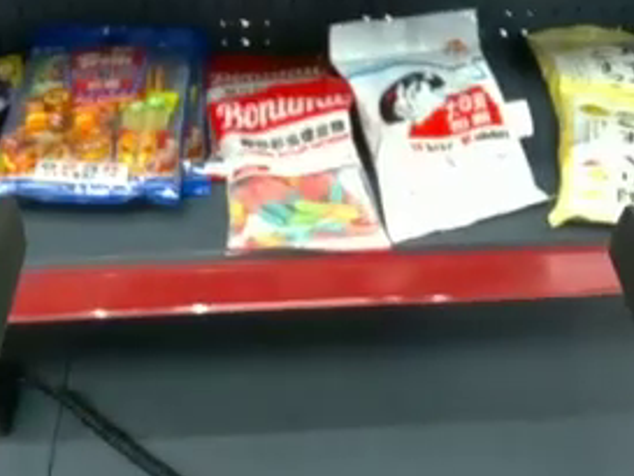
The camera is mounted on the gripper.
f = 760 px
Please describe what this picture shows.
The picture shows a row of colourful packaged snacks and sweets on a dark shelf, with dark gripper parts visible at the sides.
Roughly how far is the snack-bag shelf at <221, 275> from the surface at <263, 261> in the actual scene? Reply in plain English.
Straight line: 3.4 centimetres.
Along the viewing direction, how far away is the snack-bag shelf at <221, 275>? Reply in plain English.
The depth is 58.5 centimetres.
If I drew a straight line from the surface at <219, 105> to the surface at <8, 114>, how long would it be? Reply in plain English.
Around 19.6 centimetres.
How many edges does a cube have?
Twelve edges.
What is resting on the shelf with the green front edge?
The edge is red; snack bags rest there.
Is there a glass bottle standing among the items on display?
No, there is no glass bottle among the items.
